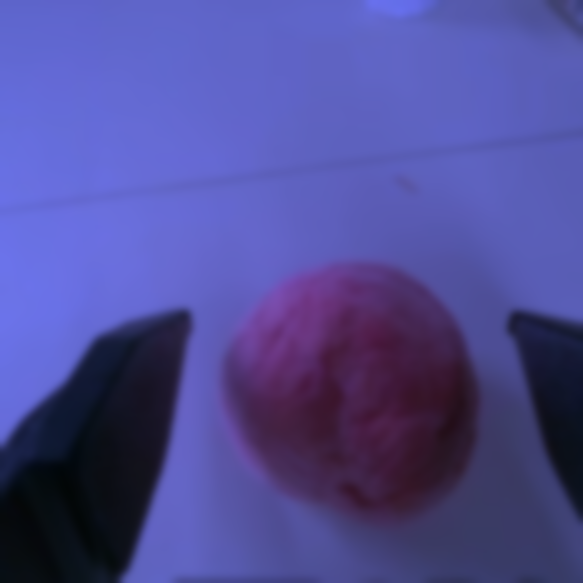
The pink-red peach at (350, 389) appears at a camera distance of 8.3 centimetres.
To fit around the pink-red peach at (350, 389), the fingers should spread 5.2 centimetres.
